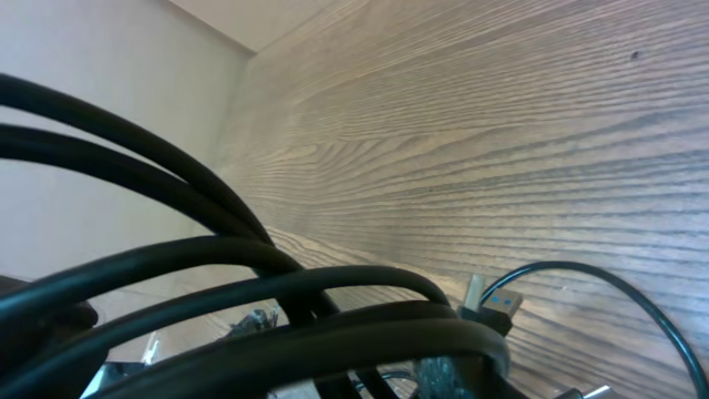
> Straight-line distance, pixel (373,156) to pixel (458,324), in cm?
32.0 cm
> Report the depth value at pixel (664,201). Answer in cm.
18.4 cm
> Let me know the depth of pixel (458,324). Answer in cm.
7.2 cm
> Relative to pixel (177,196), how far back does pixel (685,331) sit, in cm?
8.7 cm
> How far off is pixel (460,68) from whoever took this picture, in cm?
32.4 cm
